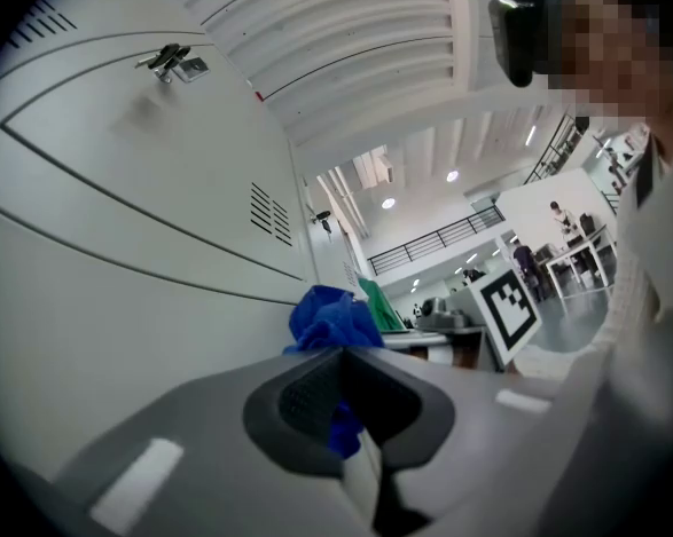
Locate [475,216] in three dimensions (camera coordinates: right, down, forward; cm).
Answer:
(505.4, -183.4, 512.6)

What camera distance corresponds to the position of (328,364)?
89 millimetres

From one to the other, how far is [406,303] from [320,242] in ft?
23.337

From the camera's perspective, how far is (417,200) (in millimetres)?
5808

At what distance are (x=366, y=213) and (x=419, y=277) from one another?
3181 millimetres

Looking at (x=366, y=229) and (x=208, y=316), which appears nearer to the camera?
(x=208, y=316)

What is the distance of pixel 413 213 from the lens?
232.94 inches

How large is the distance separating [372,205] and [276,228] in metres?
6.542

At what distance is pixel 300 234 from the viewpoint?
247 mm

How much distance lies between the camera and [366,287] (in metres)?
1.272

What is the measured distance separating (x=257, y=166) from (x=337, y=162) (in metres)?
1.451

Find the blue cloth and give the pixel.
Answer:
[325,322]

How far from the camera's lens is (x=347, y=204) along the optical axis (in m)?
5.423

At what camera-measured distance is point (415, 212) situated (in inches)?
231.44

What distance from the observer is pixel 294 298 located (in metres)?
0.169

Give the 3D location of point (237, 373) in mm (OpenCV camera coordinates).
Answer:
(-43, 47, 64)

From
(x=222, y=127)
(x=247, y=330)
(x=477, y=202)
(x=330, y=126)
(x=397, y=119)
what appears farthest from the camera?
(x=477, y=202)

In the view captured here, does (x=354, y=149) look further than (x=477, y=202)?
No
